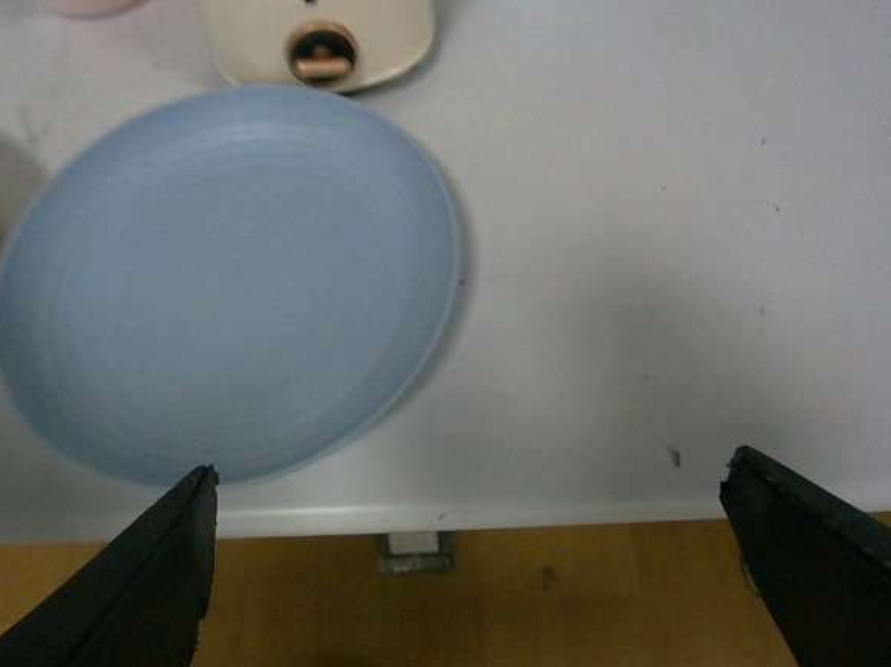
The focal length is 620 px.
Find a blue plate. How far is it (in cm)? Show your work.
Pixel: (224, 277)
Edge pixels: (17, 409), (436, 167)
Span in pixels = sqrt((436 - 17)**2 + (409 - 167)**2) = 484 px
True span ~ 22.9 cm
Distance = focal length * true span / span in pixels = 620 * 22.9 / 484 = 29.3 cm
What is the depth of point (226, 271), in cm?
32.8
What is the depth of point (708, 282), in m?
0.310
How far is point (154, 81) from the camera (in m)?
0.412
